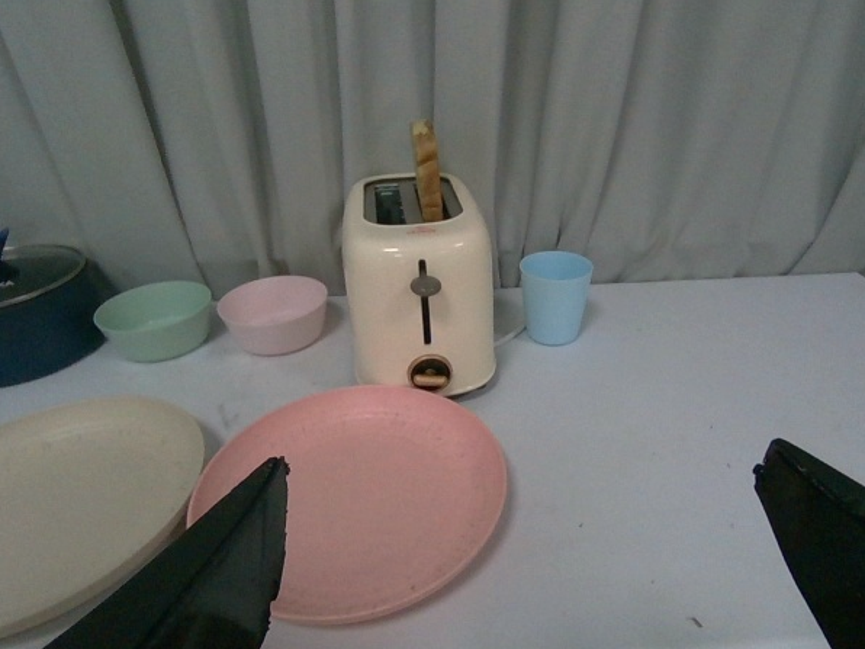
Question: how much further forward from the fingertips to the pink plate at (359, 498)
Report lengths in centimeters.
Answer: Around 24.4 cm to go.

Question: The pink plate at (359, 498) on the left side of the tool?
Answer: yes

